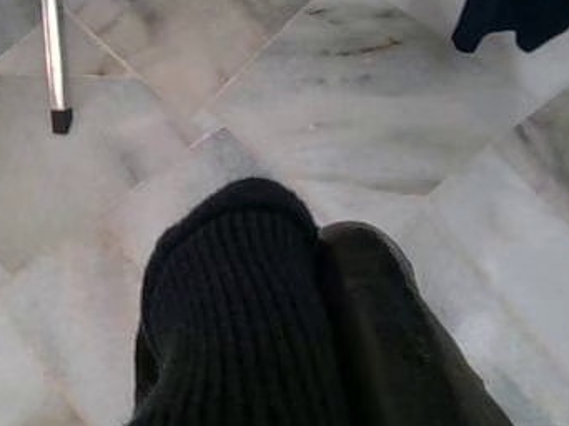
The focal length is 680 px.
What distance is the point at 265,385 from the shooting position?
6.0 cm

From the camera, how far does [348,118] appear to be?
2.846 feet

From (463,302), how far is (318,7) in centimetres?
46.0

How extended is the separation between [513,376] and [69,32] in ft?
2.387

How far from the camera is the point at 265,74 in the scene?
2.962 feet

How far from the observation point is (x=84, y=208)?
80.2 cm

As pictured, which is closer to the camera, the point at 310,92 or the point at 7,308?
the point at 7,308

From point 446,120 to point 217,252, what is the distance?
0.829 metres

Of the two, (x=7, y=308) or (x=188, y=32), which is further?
(x=188, y=32)

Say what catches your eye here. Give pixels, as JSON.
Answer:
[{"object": "black ribbed cloth", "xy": [232, 420]}]

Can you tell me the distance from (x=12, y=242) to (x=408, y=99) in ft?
1.729

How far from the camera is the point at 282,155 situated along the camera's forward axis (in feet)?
2.755

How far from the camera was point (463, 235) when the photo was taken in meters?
0.790

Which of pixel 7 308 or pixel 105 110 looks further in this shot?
pixel 105 110

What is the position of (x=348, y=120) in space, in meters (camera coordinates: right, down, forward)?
(0.078, -0.116, 0.866)

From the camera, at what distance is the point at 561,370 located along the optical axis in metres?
0.719

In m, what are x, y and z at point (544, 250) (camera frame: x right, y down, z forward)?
(0.280, 0.041, 0.782)

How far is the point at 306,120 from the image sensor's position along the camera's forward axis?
0.865 m
